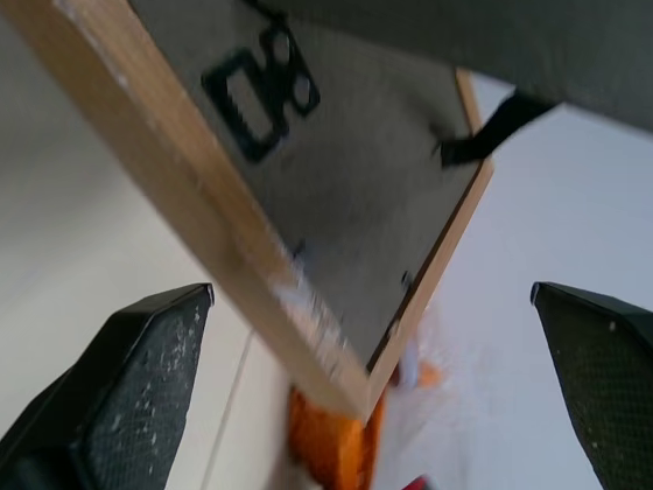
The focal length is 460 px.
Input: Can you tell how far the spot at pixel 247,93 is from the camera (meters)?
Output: 0.108
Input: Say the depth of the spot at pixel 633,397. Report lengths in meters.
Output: 0.069
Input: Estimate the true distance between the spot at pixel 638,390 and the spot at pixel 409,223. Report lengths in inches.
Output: 4.7
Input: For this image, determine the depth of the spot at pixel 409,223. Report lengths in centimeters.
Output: 18.3
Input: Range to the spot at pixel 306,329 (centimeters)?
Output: 11.7
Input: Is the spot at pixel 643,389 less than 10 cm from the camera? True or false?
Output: true
